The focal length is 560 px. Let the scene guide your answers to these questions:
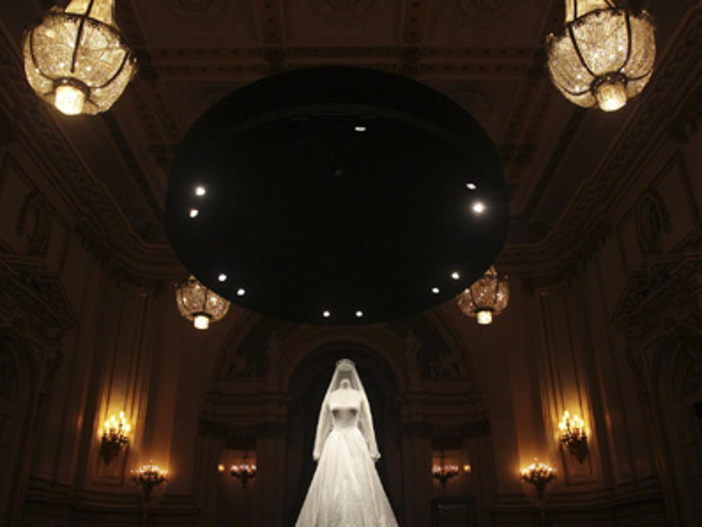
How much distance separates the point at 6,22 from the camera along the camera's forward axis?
23.9 ft

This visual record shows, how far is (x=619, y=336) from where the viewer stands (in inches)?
373

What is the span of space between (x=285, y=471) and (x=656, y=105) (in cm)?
975

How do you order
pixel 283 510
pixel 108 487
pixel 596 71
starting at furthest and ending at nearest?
pixel 283 510 → pixel 108 487 → pixel 596 71

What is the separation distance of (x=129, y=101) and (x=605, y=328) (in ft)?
29.0

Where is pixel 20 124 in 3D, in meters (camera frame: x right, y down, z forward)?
(-4.73, -1.98, 8.09)

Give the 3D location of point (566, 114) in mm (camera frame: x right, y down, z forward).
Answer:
(3490, -2409, 9236)

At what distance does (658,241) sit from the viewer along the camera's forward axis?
843 centimetres

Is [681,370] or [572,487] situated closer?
[681,370]

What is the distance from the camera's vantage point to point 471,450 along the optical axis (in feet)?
39.4

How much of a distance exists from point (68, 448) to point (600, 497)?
8823mm

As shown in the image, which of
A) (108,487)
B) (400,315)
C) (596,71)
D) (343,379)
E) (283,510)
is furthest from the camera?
(283,510)

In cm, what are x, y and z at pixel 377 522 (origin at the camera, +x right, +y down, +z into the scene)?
(24, 238, 511)

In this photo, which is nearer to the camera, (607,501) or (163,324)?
(607,501)

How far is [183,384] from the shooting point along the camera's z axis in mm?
11353

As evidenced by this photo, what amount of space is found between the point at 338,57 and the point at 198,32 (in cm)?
205

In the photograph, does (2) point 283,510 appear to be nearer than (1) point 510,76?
No

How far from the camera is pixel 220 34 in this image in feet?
27.0

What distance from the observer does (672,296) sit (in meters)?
7.70

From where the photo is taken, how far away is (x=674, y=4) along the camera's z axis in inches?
288

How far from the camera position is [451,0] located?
7802 mm

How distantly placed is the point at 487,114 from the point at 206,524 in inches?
359

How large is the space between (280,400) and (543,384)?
221 inches
